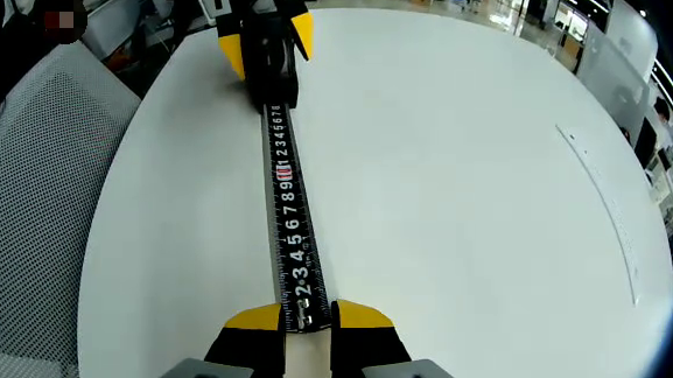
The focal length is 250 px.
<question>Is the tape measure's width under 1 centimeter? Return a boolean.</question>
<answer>False</answer>
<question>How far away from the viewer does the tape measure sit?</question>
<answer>~11.3 centimeters</answer>
